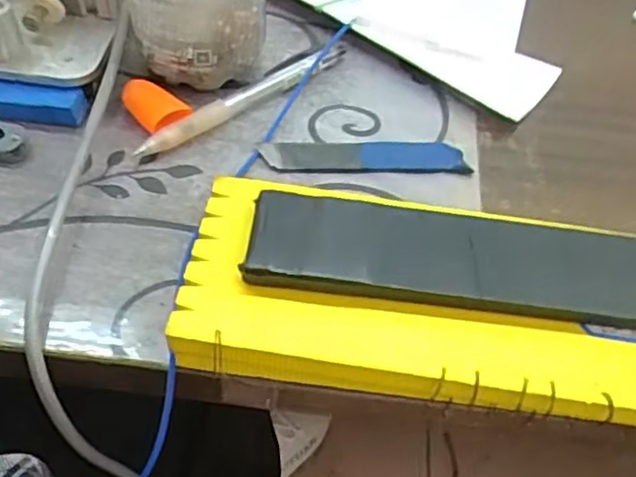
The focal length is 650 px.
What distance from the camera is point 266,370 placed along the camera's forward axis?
23.7cm

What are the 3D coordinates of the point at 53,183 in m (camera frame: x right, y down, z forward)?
(-0.121, -0.025, 0.296)

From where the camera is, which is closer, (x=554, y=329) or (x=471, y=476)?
(x=554, y=329)

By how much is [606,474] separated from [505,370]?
75.5cm

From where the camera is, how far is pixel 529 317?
0.238 m

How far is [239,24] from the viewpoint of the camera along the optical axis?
31.2 centimetres

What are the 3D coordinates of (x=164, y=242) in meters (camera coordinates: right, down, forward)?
(-0.067, 0.002, 0.281)

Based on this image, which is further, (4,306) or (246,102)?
(246,102)

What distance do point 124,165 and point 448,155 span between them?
0.515 feet

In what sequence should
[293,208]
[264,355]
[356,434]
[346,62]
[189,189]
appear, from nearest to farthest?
[264,355] < [293,208] < [189,189] < [346,62] < [356,434]

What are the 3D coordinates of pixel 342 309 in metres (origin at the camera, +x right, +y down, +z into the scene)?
(0.009, 0.026, 0.239)

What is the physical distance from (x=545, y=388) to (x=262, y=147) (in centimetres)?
17.0

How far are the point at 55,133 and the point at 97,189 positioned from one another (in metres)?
0.043

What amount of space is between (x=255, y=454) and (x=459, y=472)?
0.502 metres

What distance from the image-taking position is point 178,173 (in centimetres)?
30.6

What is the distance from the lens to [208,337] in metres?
0.228

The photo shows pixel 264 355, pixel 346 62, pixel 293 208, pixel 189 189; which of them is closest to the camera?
pixel 264 355

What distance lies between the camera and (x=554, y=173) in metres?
0.321

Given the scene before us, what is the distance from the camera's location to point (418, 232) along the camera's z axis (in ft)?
0.855

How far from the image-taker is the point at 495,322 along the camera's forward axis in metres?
0.238

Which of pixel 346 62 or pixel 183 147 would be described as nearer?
pixel 183 147

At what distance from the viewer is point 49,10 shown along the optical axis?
1.081ft

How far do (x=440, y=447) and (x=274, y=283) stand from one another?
726 mm
